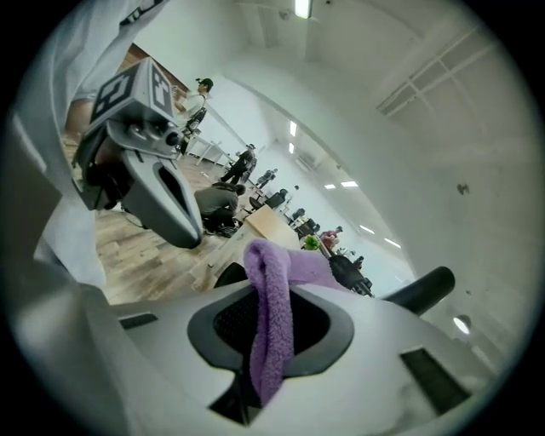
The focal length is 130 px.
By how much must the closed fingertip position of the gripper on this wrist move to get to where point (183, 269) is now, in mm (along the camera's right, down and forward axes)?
(-858, 475, 918)

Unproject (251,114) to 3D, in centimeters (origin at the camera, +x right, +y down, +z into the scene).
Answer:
(-73.3, -335.8, 360.9)

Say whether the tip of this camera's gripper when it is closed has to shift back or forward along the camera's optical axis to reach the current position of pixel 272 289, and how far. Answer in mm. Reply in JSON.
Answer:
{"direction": "back", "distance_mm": 32}

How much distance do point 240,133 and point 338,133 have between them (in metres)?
3.590

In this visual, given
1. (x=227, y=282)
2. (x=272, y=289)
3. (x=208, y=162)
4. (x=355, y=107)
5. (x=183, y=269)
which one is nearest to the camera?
(x=272, y=289)

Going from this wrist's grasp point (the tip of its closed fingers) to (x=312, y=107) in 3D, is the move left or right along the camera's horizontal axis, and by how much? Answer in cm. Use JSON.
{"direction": "right", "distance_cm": 63.9}

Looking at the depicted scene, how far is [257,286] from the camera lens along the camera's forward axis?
0.264ft

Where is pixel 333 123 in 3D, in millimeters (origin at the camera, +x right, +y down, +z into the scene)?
(943, -1432, 1657)

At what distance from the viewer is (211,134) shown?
3.136m

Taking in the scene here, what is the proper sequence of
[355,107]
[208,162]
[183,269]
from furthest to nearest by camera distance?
[208,162] → [355,107] → [183,269]

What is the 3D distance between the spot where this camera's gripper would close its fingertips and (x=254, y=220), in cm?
115.4

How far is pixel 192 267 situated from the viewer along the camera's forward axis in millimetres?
1123

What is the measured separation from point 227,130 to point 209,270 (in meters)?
4.031

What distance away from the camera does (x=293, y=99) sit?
5.449 ft

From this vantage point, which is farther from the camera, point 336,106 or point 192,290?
point 336,106

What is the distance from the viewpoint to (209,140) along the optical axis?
3.280m

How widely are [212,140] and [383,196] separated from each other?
449.4 cm

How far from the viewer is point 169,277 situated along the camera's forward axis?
2.811ft

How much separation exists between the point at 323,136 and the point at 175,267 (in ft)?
8.273

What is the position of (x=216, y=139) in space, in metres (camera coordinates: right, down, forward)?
(-1.758, -2.338, 3.432)

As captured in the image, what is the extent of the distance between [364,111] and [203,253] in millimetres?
3182

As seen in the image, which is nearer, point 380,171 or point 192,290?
point 192,290

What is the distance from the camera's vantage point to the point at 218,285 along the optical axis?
0.785 metres

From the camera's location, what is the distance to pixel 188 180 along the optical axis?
2.256 m

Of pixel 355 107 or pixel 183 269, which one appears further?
pixel 355 107

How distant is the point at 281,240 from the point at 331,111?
6.949 feet

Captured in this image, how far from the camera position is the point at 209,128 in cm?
292.7
